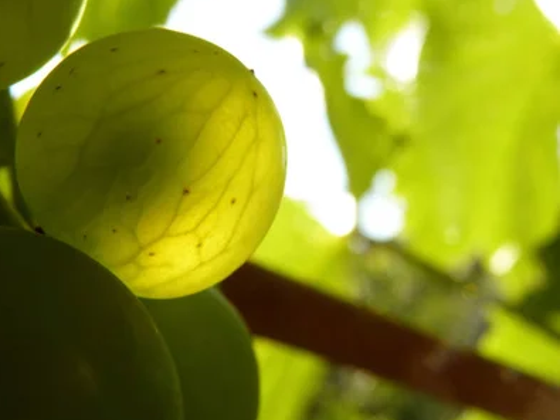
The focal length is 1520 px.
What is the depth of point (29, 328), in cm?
9.1
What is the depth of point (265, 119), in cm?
10.6
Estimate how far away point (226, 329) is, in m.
0.12
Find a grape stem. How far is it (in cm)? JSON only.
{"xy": [6, 144], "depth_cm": 11.4}
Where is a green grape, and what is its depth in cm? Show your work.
Location: (153, 159)
Edge pixels: (46, 80), (261, 236)
Span in the image = √((261 - 46)² + (236 - 80)²) = 266 px
True span ≈ 1.8 cm
Distance from the camera = focal length × true span / span in the image = 1520 × 1.8 / 266 = 10.3 cm
